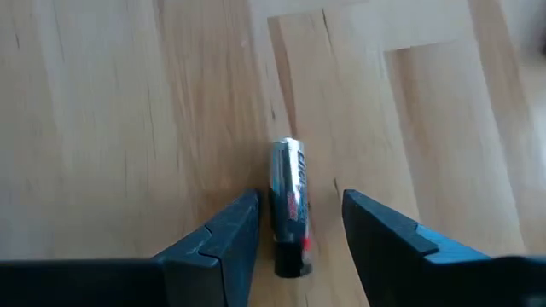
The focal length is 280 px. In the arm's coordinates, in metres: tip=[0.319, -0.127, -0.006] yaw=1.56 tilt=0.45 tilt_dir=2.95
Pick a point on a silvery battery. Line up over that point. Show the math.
Silvery battery: pixel (289, 205)
Where the gripper would land: (304, 200)
Error right in the picture: about -0.006 m
Error up in the picture: about -0.001 m
Picture right, in the arm's axes = (cos(yaw), sin(yaw)) = (cos(1.56), sin(1.56)) = (0.011, 1.000)
Picture up, in the arm's axes = (-sin(yaw), cos(yaw)) = (-1.000, 0.011)
Move = error right * picture right + error up * picture up = -0.006 * (0.011, 1.000) + (-0.001) * (-1.000, 0.011) = (0.001, -0.006) m
New position = tip + move = (0.319, -0.127) + (0.001, -0.006) = (0.320, -0.133) m
Distance to move = sqrt(0.001^2 + (-0.006)^2) = 0.006 m
Lined up before the move (within 0.02 m)? 0.006 < 0.02, so yes
